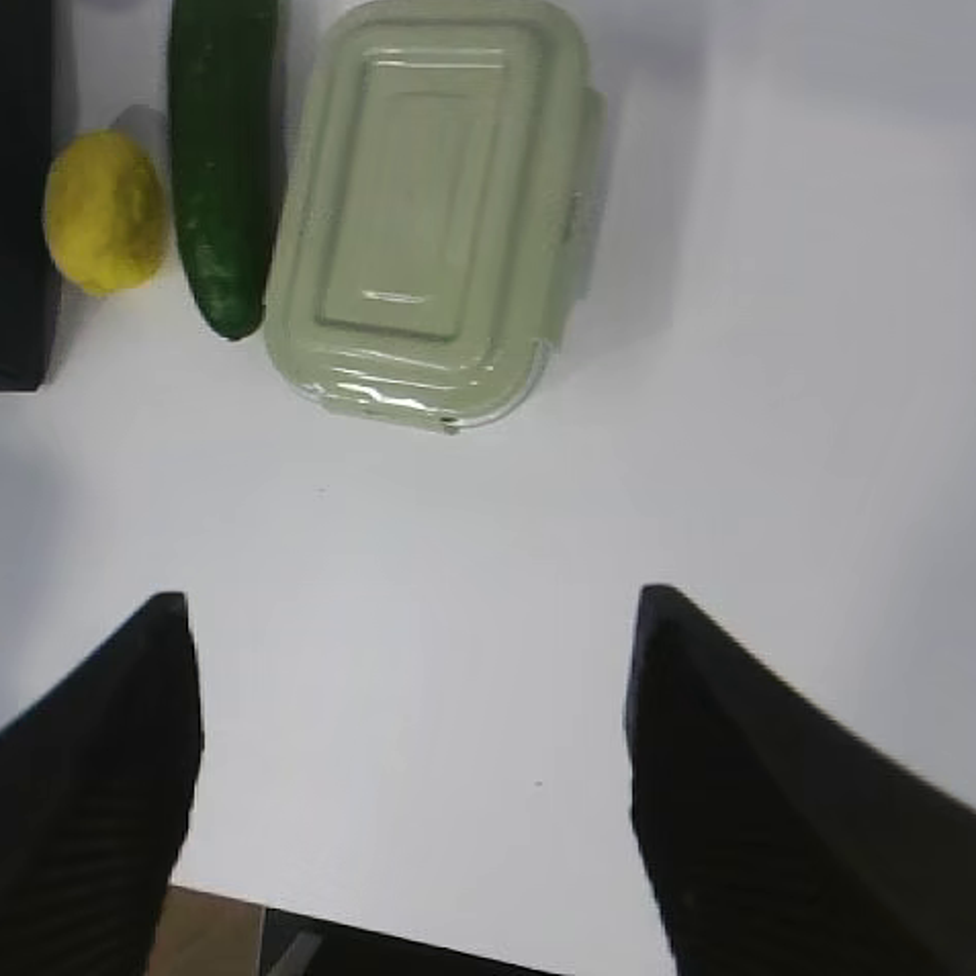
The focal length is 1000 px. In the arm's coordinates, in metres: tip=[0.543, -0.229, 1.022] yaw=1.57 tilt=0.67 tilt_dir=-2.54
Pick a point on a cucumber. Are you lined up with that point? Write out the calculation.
Cucumber: at (222, 146)
Going straight down, the gripper lands at: (688, 593)
Gap right in the picture: about -0.166 m
Gap up in the picture: about 0.175 m
Picture right, in the arm's axes = (cos(yaw), sin(yaw)) = (cos(1.57), sin(1.57)) = (0.001, 1.000)
Picture up, in the arm's axes = (-sin(yaw), cos(yaw)) = (-1.000, 0.001)
Move = gap right * picture right + gap up * picture up = -0.166 * (0.001, 1.000) + 0.175 * (-1.000, 0.001) = (-0.175, -0.166) m
Target = tip + move = (0.543, -0.229) + (-0.175, -0.166) = (0.368, -0.395) m
Length of the move = sqrt((-0.175)^2 + (-0.166)^2) = 0.241 m
Lined up (within 0.02 m)? 0.241 >= 0.02, so no
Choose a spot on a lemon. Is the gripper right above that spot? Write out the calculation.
Lemon: at (109, 209)
Going straight down, the gripper lands at: (688, 593)
Gap right in the picture: about -0.219 m
Gap up in the picture: about 0.157 m
Picture right, in the arm's axes = (cos(yaw), sin(yaw)) = (cos(1.57), sin(1.57)) = (0.001, 1.000)
Picture up, in the arm's axes = (-sin(yaw), cos(yaw)) = (-1.000, 0.001)
Move = gap right * picture right + gap up * picture up = -0.219 * (0.001, 1.000) + 0.157 * (-1.000, 0.001) = (-0.157, -0.219) m
Target = tip + move = (0.543, -0.229) + (-0.157, -0.219) = (0.386, -0.448) m
Length of the move = sqrt((-0.157)^2 + (-0.219)^2) = 0.269 m
Lined up (within 0.02 m)? 0.269 >= 0.02, so no
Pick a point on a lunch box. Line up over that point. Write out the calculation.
Lunch box: at (432, 197)
Going straight down, the gripper lands at: (688, 593)
Gap right in the picture: about -0.069 m
Gap up in the picture: about 0.132 m
Picture right, in the arm's axes = (cos(yaw), sin(yaw)) = (cos(1.57), sin(1.57)) = (0.001, 1.000)
Picture up, in the arm's axes = (-sin(yaw), cos(yaw)) = (-1.000, 0.001)
Move = gap right * picture right + gap up * picture up = -0.069 * (0.001, 1.000) + 0.132 * (-1.000, 0.001) = (-0.132, -0.069) m
Target = tip + move = (0.543, -0.229) + (-0.132, -0.069) = (0.411, -0.298) m
Length of the move = sqrt((-0.132)^2 + (-0.069)^2) = 0.149 m
Lined up already (within 0.02 m)? 0.149 >= 0.02, so no
